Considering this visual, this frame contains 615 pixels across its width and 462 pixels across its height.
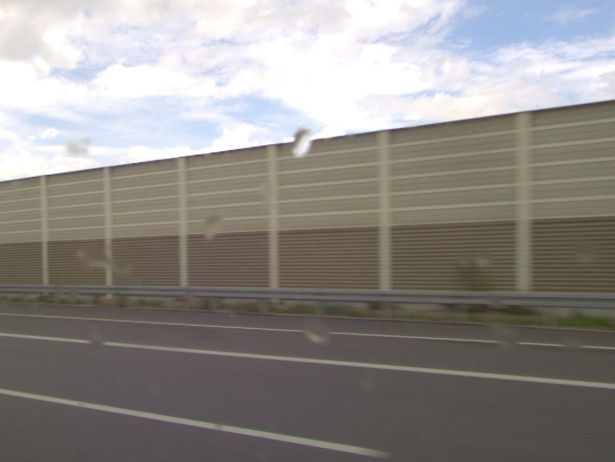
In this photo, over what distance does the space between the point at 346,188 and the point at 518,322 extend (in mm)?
6785

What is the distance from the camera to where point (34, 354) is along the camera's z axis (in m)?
8.97

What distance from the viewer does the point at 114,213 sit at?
23.6 metres

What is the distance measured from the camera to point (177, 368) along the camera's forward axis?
805 cm

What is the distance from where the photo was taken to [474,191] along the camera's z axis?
18.2m

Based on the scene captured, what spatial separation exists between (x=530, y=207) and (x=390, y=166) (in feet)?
13.9

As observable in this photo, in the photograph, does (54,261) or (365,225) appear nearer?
(365,225)

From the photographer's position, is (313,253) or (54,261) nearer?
(313,253)

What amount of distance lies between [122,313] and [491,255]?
11.4 meters

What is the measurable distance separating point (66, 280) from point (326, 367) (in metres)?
19.7

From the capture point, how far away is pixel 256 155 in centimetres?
2105

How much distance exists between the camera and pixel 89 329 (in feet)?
41.7

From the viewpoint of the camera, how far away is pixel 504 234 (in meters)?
17.7

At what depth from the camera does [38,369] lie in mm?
7650

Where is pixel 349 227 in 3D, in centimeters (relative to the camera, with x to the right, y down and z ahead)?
(137, -10, 1955)

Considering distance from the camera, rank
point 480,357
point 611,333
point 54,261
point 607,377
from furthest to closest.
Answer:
1. point 54,261
2. point 611,333
3. point 480,357
4. point 607,377

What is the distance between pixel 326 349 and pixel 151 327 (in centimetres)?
512

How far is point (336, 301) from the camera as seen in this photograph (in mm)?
18474

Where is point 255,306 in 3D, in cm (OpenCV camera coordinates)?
(-173, 240, 1844)

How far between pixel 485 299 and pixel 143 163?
1456 centimetres

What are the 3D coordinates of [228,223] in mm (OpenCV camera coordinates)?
(-3041, -280, 21461)

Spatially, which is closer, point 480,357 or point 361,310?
point 480,357

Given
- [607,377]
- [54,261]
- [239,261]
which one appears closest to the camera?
[607,377]
